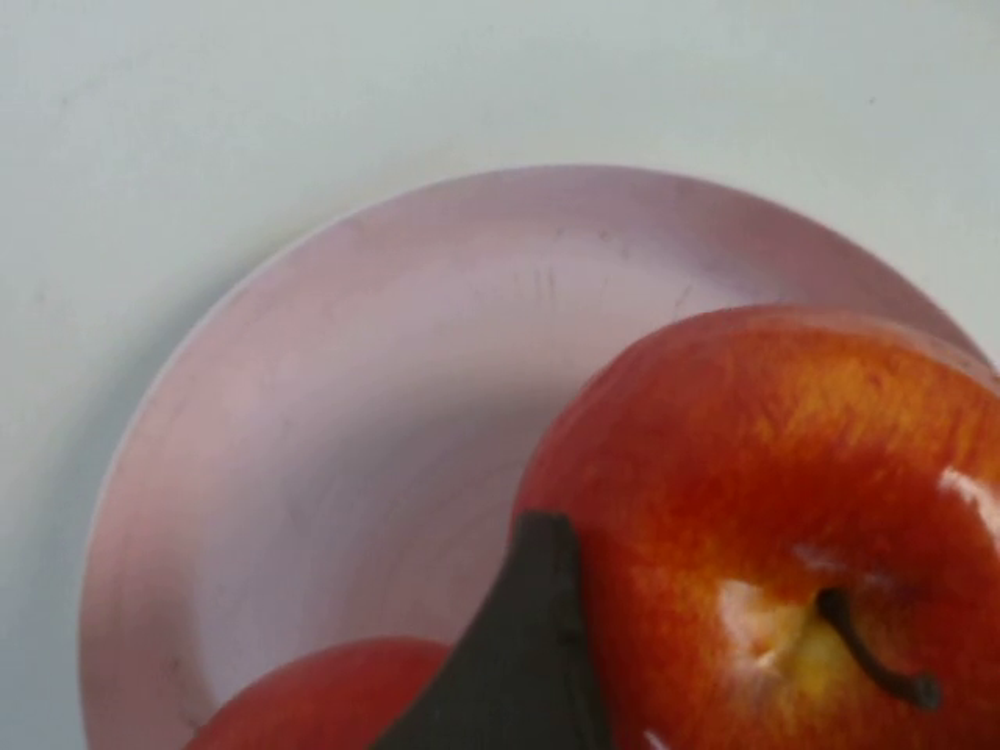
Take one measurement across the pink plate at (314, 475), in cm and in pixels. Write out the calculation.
Actual size ≈ 16.2 cm
Opposite edges: (84, 601), (788, 213)
Size in pixels = √((788 - 84)² + (601 - 213)²) = 804 px
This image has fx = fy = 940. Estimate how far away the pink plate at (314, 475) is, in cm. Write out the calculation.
Distance = focal length × actual size / size in pixels = 940 × 16.2 / 804 = 18.9 cm
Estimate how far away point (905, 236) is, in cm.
18.6
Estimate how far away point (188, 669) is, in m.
0.20
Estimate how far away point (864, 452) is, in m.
0.11
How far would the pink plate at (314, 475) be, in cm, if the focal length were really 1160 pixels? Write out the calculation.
Distance = focal length × actual size / size in pixels = 1160 × 16.2 / 804 = 23.4 cm
